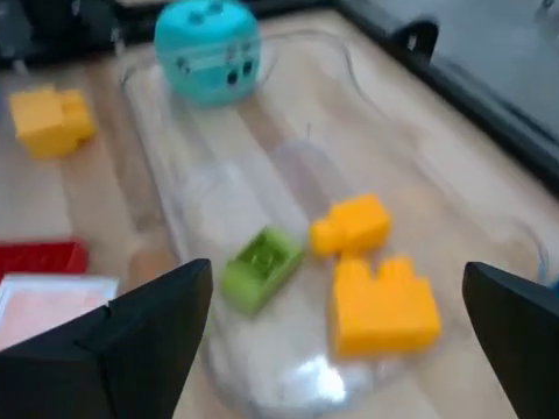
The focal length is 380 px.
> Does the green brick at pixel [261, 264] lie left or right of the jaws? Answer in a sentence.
Aligning the TCP with the green brick at pixel [261, 264] requires a shift to the left.
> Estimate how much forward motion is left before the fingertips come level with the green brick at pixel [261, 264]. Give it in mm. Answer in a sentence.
In the gripper's forward direction, the gap from the tips to the green brick at pixel [261, 264] measures 137mm.
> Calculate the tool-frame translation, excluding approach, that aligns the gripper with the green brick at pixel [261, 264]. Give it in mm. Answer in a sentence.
To line the gripper up with the green brick at pixel [261, 264] in its own frame, it should move 41mm left and 72mm down.
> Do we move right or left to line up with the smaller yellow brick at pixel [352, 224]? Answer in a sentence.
With the gripper as reference, the smaller yellow brick at pixel [352, 224] sits to the right.
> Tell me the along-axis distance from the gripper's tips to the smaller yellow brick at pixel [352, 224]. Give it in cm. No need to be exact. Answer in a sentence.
The approach depth from the fingertips to the smaller yellow brick at pixel [352, 224] is about 16cm.
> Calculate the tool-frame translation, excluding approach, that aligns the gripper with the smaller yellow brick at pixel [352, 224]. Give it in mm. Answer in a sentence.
To line the gripper up with the smaller yellow brick at pixel [352, 224] in its own frame, it should move 24mm right and 51mm down.
